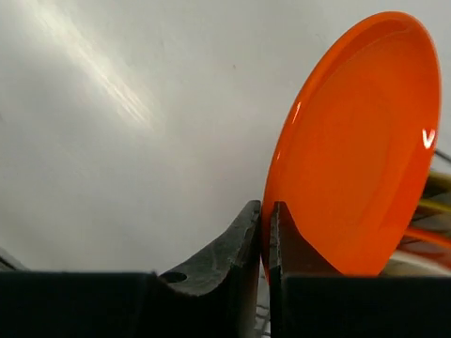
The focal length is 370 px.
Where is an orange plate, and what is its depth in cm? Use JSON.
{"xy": [429, 245], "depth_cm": 33.5}
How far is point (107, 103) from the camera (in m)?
0.347
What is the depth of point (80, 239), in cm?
34.3
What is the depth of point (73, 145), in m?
0.337
